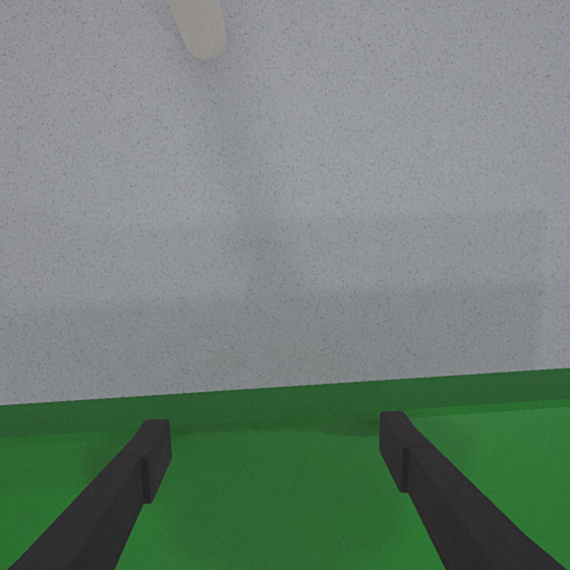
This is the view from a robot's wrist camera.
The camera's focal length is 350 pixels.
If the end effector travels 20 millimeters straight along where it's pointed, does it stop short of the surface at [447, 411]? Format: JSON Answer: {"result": false}
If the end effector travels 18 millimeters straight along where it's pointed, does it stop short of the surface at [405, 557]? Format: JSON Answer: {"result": false}
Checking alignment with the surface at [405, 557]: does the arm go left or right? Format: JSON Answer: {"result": "right"}
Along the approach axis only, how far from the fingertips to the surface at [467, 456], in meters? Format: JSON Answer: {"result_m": 0.008}
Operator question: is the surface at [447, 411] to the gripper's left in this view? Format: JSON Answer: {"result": false}
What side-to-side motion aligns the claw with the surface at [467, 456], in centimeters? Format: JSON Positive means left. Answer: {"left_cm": -6.8}
